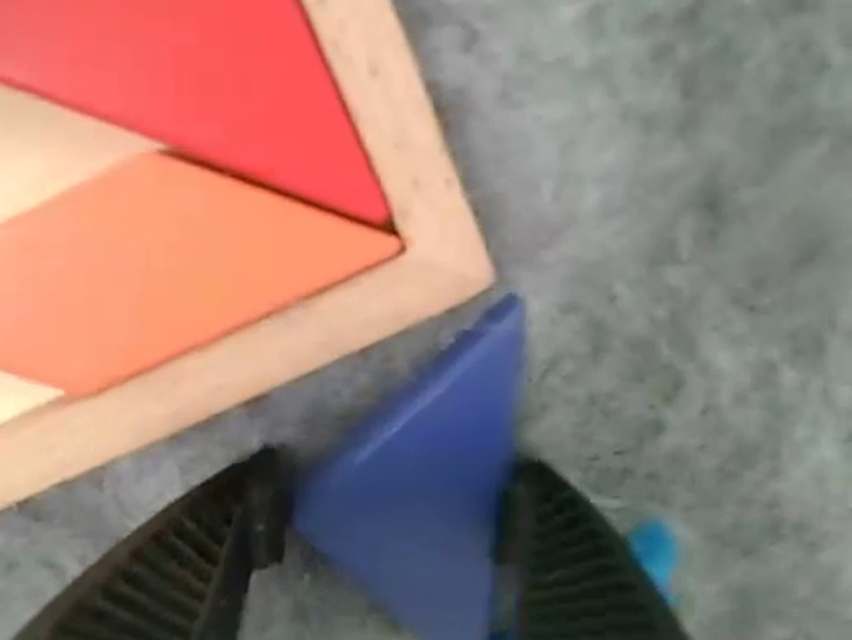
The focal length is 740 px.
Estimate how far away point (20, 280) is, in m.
0.094
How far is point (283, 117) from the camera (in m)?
0.091
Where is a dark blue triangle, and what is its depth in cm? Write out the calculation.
Position in the image: (419, 455)
Edges: (319, 464), (501, 487)
Apparent span = sqrt((501 - 319)**2 + (487 - 464)**2) = 183 px
True span ~ 2.7 cm
Depth = focal length * true span / apparent span = 740 * 2.7 / 183 = 10.9 cm
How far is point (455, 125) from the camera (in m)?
0.102
